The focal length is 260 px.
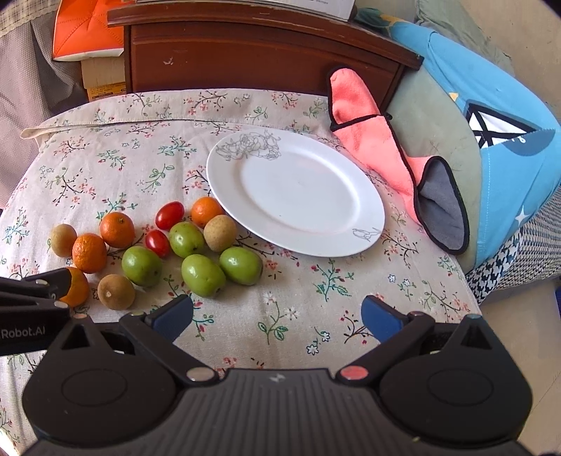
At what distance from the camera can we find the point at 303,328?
0.633ft

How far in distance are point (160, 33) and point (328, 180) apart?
316 mm

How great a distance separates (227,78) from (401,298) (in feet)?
1.227

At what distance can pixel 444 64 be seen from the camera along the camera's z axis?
0.270 metres

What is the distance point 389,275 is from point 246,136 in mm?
230

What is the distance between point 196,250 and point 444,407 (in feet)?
0.616

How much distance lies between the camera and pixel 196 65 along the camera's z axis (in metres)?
0.311

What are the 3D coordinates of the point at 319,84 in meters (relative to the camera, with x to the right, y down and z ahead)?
(0.069, -0.246, 0.368)

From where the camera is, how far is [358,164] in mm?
366

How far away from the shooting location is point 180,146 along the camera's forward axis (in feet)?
0.965

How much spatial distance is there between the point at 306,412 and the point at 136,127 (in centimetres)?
38.8

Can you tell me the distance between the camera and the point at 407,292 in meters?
0.237

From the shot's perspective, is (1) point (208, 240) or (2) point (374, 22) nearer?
(1) point (208, 240)

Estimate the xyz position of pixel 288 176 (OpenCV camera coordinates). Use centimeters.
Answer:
(1.3, -6.8, 29.2)

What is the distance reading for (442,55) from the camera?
27.0cm

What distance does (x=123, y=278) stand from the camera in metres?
0.164

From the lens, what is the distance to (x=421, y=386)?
0.047 m

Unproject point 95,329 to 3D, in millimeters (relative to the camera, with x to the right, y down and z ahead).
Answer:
(-59, 30, 66)

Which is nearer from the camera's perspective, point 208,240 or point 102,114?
point 208,240

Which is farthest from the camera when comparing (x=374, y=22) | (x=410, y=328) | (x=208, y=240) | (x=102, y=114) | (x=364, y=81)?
(x=374, y=22)

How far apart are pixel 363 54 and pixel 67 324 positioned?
1.508 ft

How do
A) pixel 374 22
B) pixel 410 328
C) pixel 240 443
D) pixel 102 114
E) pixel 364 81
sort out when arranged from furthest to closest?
pixel 374 22 → pixel 364 81 → pixel 102 114 → pixel 410 328 → pixel 240 443

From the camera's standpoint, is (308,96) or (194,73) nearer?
(194,73)
